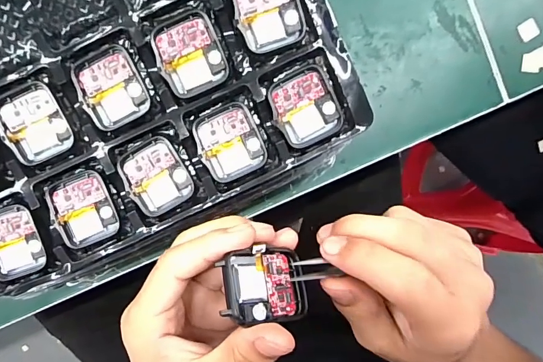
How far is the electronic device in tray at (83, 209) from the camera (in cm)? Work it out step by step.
Edges: (68, 178), (96, 242)
Physical size ≈ 4.3 cm
Size in the image = sqrt((96 - 68)^2 + (242 - 178)^2) = 70 px
Focal length ≈ 400 px
Depth = focal length * physical size / size in the image = 400 * 4.3 / 70 = 24.6 cm
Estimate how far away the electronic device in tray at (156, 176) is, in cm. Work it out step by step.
Edges: (141, 146), (177, 205)
Physical size ≈ 4.3 cm
Size in the image = sqrt((177 - 141)^2 + (205 - 146)^2) = 69 px
Depth = focal length * physical size / size in the image = 400 * 4.3 / 69 = 24.9 cm
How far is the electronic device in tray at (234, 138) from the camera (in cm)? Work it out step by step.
Edges: (214, 111), (243, 176)
Physical size ≈ 4.3 cm
Size in the image = sqrt((243 - 214)^2 + (176 - 111)^2) = 71 px
Depth = focal length * physical size / size in the image = 400 * 4.3 / 71 = 24.2 cm
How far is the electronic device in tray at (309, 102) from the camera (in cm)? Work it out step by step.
Edges: (288, 79), (319, 141)
Physical size ≈ 4.2 cm
Size in the image = sqrt((319 - 288)^2 + (141 - 79)^2) = 69 px
Depth = focal length * physical size / size in the image = 400 * 4.2 / 69 = 24.3 cm
